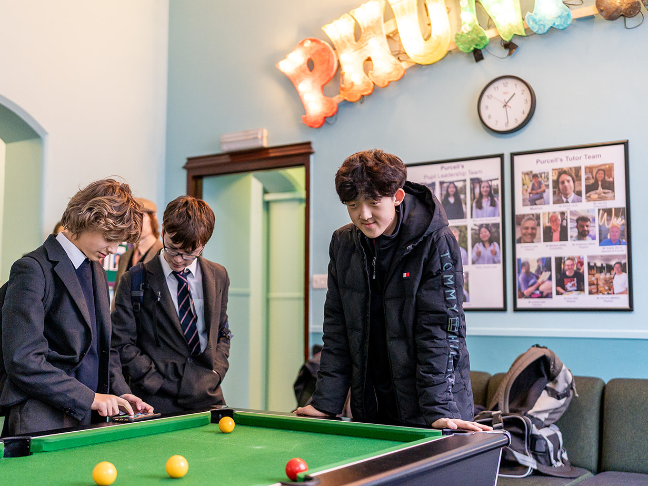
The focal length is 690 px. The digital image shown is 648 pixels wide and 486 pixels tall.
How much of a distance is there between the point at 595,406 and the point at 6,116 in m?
3.95

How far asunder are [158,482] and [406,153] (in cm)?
325

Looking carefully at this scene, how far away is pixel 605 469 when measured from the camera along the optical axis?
10.8 feet

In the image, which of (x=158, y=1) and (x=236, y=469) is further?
(x=158, y=1)

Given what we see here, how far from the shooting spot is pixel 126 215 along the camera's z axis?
2.21m

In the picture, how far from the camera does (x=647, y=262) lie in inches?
141

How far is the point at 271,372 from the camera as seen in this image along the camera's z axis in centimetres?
610

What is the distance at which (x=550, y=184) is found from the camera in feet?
12.7

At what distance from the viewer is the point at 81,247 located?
2.22m

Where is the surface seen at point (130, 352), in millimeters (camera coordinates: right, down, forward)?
(-758, 429, 2710)

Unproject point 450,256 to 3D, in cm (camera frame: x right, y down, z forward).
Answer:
(41, 4, 223)

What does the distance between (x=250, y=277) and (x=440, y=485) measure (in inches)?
170

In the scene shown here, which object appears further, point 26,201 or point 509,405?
point 26,201

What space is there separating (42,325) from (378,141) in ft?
9.45

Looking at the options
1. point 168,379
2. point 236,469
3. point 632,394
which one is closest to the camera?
point 236,469

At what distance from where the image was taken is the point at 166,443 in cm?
191

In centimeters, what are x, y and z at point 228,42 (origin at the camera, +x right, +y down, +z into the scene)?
(-73, -153, 524)

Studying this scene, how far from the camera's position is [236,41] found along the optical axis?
5.20 m

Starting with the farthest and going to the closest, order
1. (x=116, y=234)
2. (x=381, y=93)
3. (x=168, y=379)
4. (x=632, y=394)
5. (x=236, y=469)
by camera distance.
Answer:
(x=381, y=93) → (x=632, y=394) → (x=168, y=379) → (x=116, y=234) → (x=236, y=469)

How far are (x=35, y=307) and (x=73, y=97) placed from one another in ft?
10.4

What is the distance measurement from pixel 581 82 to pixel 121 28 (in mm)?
3332

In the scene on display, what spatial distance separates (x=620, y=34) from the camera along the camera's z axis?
146 inches

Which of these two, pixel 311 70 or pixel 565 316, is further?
pixel 311 70
